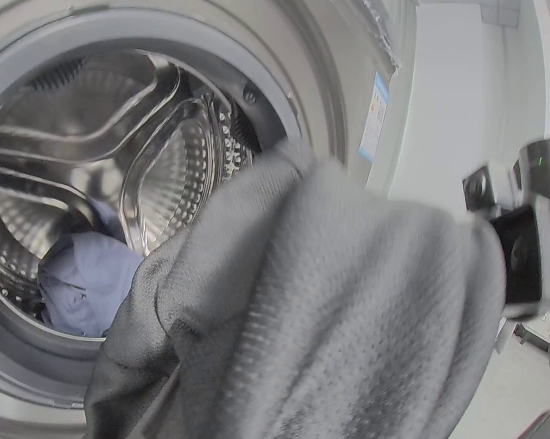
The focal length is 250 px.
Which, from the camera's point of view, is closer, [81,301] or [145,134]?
[81,301]

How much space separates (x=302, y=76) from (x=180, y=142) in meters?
0.33

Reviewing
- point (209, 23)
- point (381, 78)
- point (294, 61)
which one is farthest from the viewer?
point (381, 78)

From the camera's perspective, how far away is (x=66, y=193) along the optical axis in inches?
11.48

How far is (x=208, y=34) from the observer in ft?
0.42

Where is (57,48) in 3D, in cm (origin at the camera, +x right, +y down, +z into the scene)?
(-9.5, -8.4, 7.0)

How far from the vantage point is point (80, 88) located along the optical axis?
0.28 m

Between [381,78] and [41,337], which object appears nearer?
[41,337]

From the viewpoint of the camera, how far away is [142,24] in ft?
0.32

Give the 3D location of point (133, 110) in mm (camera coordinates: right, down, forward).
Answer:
(-229, -189, 344)

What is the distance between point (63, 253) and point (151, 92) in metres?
0.31

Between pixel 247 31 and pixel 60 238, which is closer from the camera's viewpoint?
pixel 247 31

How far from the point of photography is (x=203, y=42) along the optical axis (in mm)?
127

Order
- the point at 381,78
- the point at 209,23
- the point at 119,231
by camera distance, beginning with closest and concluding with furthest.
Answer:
the point at 209,23 < the point at 381,78 < the point at 119,231

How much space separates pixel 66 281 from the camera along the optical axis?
0.862 feet

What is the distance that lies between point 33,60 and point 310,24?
0.21 meters

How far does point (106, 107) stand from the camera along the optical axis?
0.31 m

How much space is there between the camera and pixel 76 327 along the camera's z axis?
0.25 m

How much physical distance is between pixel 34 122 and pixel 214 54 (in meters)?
0.33

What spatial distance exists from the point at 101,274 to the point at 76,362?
0.460ft

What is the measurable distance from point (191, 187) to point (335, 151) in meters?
0.34

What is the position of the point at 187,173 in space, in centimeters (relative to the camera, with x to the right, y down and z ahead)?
(-18.3, -10.1, 49.3)

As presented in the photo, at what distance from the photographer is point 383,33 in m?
0.27
